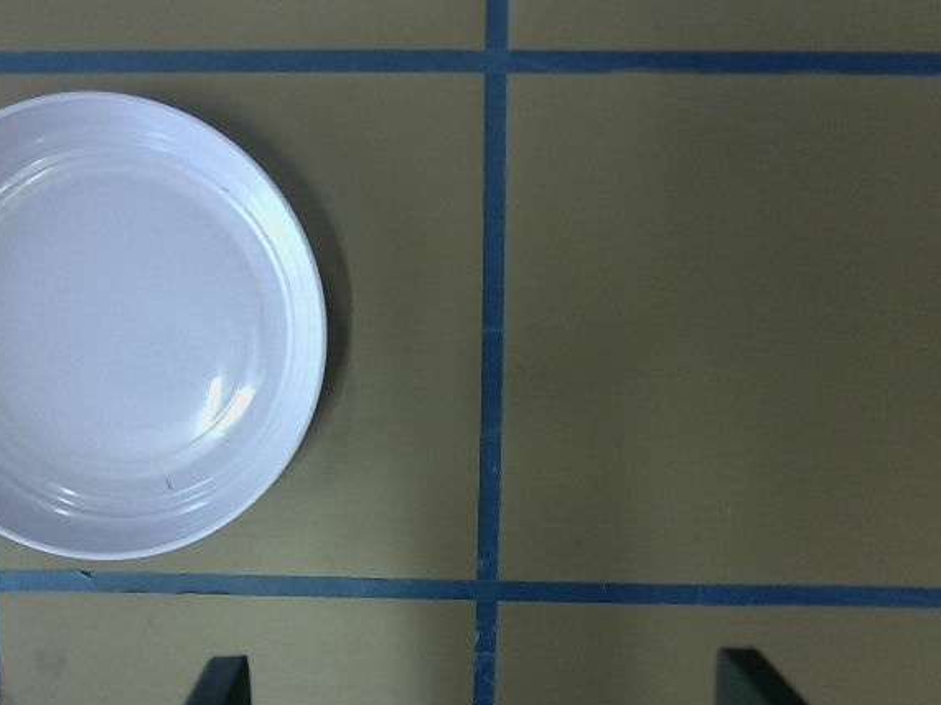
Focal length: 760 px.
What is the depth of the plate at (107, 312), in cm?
32.3
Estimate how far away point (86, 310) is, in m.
0.34
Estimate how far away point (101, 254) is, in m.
0.34
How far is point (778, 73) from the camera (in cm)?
32.8
